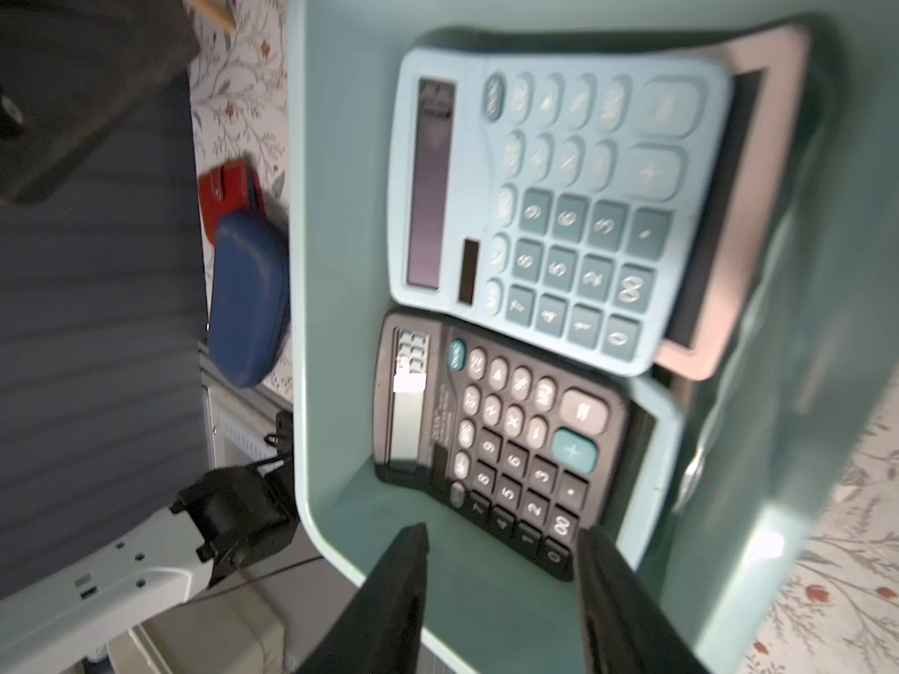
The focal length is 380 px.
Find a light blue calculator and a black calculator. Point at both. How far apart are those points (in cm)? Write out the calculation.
Light blue calculator: pixel (553, 155), depth ≈ 17.0 cm
Black calculator: pixel (500, 429), depth ≈ 21.5 cm
Gap in the image plane ≈ 12.8 cm
Depth gap = 21.5 − 17.0 = 4.5 cm
Straight-line distance = √(gap in the image plane² + depth gap²) = √(12.8² + 4.5²) = 13.6 cm
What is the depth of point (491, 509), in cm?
23.3
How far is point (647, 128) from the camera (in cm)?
14.9
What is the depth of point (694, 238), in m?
0.151
